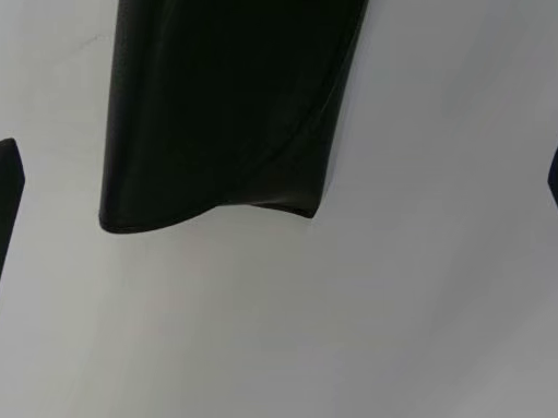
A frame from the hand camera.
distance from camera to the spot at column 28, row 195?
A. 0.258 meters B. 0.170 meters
A
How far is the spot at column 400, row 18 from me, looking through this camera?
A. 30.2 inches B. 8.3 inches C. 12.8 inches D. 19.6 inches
B
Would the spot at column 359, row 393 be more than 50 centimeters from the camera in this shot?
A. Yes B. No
B
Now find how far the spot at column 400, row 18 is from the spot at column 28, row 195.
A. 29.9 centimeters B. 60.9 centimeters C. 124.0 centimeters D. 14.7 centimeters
D
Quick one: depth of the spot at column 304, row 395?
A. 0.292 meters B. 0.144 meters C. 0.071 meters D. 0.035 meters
A
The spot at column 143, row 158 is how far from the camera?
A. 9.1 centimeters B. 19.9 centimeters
B
